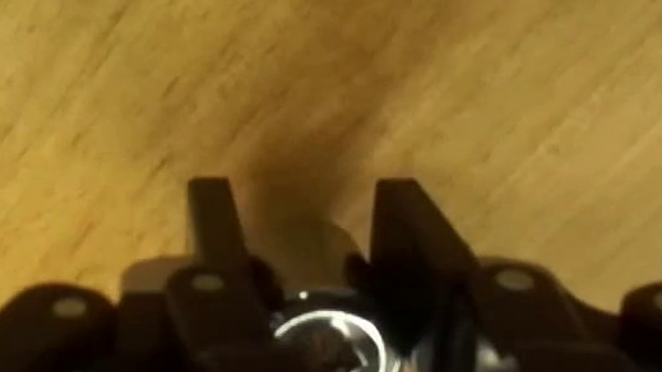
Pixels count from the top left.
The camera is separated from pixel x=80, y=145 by 19.0 centimeters.
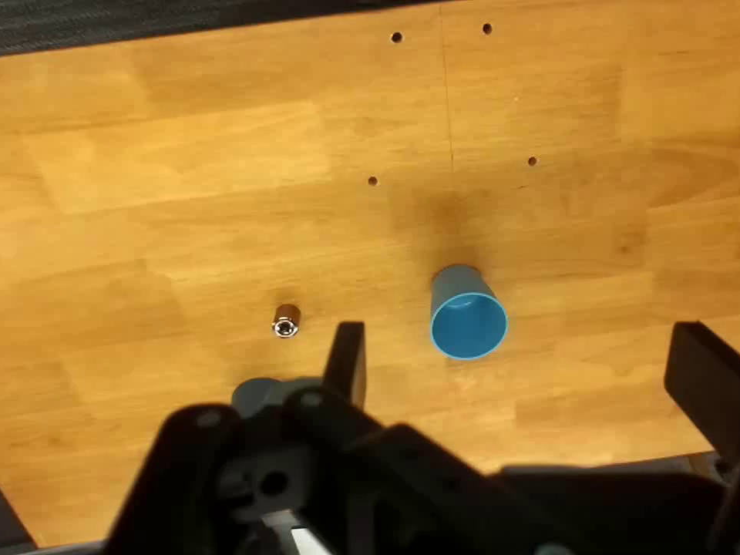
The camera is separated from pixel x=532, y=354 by 66.5 centimeters.
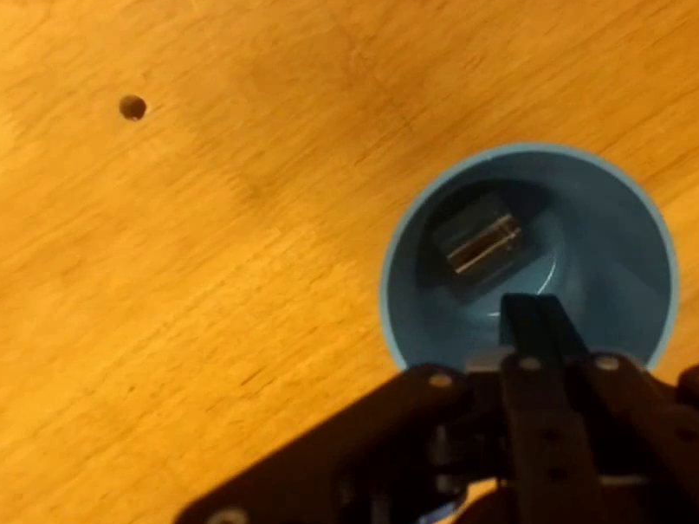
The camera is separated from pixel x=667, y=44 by 22.8 centimeters.
